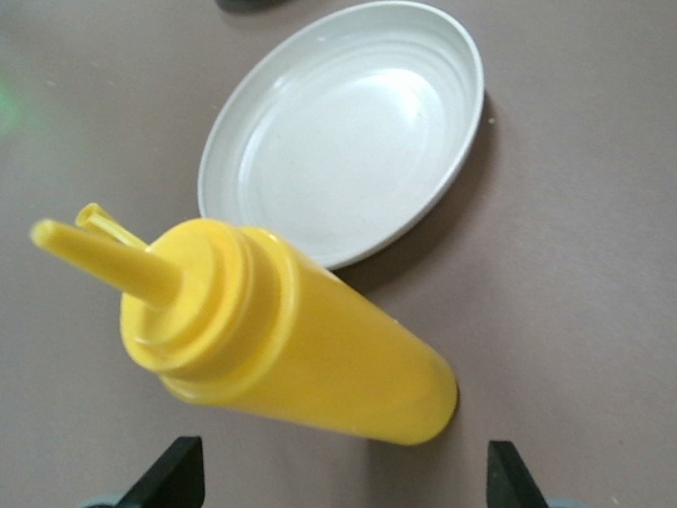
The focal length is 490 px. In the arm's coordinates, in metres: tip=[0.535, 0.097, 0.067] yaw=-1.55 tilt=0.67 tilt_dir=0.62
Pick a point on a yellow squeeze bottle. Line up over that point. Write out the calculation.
Yellow squeeze bottle: pixel (246, 328)
Going straight down, the gripper lands at: (419, 460)
Offset right in the image ~ 0.013 m (measured in the arm's xy plane; from this camera angle, the point appears left of the landing spot)
Offset up in the image ~ 0.021 m
Image right, in the arm's axes = (cos(yaw), sin(yaw)) = (cos(-1.55), sin(-1.55)) = (0.021, -1.000)
Image up, in the arm's axes = (-sin(yaw), cos(yaw)) = (1.000, 0.021)
Move = offset right * image right + offset up * image up = 0.013 * (0.021, -1.000) + 0.021 * (1.000, 0.021) = (0.021, -0.013) m
Goal = tip + move = (0.535, 0.097) + (0.021, -0.013) = (0.556, 0.084) m
Length of the move = sqrt(0.021**2 + (-0.013)**2) = 0.025 m
Lined up already (within 0.02 m)? 0.025 >= 0.02, so no
